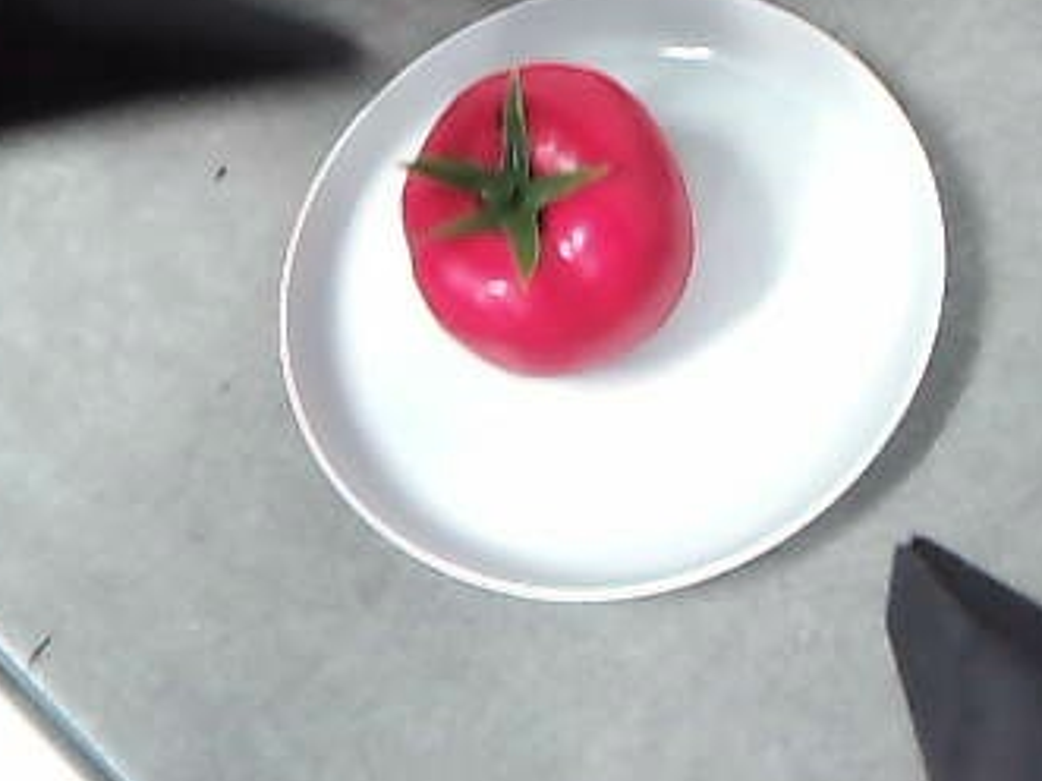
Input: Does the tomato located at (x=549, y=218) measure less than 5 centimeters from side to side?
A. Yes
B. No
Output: B. No
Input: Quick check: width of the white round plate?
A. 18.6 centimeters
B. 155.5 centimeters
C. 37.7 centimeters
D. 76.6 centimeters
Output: A. 18.6 centimeters
